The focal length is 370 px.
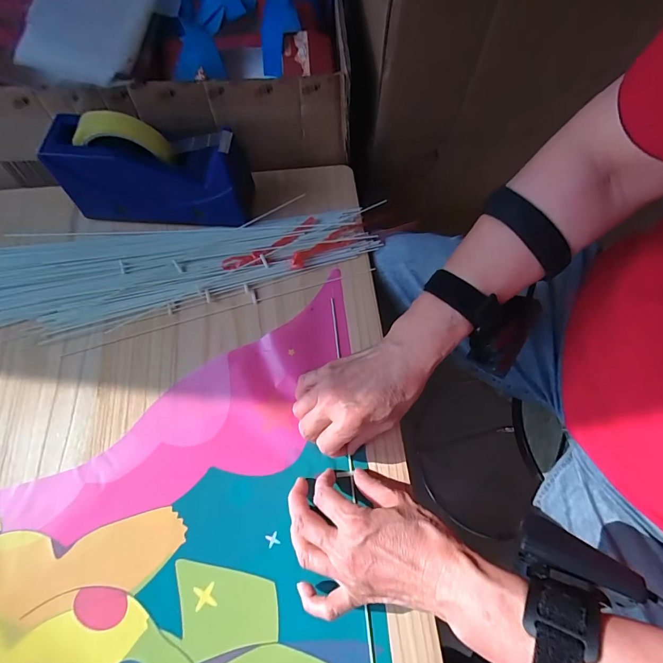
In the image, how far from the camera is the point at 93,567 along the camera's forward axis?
321mm

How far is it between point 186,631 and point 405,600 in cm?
18.6

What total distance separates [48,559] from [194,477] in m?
0.14

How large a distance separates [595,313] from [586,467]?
15.4cm

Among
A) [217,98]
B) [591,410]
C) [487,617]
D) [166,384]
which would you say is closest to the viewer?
[487,617]

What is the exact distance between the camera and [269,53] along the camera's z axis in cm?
45.3

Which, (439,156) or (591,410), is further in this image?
(439,156)

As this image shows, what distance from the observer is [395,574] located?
25.8 cm

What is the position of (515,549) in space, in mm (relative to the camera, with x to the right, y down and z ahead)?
(375, 445, 752)

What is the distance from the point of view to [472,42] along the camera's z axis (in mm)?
407

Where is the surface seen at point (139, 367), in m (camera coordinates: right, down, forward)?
(-0.204, 0.038, 0.390)

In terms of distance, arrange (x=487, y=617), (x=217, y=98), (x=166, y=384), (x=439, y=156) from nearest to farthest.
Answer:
(x=487, y=617) → (x=166, y=384) → (x=217, y=98) → (x=439, y=156)

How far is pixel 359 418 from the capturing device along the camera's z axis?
0.964 feet

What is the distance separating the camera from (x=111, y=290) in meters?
0.42

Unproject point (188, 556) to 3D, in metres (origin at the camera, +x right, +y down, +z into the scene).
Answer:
(-0.126, 0.199, 0.325)

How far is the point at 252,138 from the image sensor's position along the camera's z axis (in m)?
0.47

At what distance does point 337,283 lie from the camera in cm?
43.2

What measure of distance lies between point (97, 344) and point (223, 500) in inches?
8.52

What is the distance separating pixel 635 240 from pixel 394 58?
1.012ft

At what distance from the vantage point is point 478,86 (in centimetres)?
45.7

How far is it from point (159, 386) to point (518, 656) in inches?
14.06

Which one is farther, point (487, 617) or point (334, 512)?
point (334, 512)
